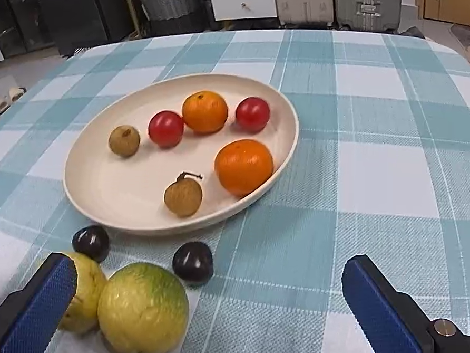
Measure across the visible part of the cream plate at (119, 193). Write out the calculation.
Physical size ≈ 19.4 cm
Edges: (64, 185), (298, 124)
Apparent size = √((298 - 64)² + (185 - 124)²) = 242 px
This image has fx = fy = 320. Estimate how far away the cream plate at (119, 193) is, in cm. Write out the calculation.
Depth = focal length × physical size / apparent size = 320 × 19.4 / 242 = 25.7 cm
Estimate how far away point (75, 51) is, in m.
2.037
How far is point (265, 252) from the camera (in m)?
0.202
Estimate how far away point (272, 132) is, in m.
0.275
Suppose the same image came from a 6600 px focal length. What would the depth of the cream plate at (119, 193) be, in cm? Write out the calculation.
Depth = focal length × physical size / apparent size = 6600 × 19.4 / 242 = 529.1 cm
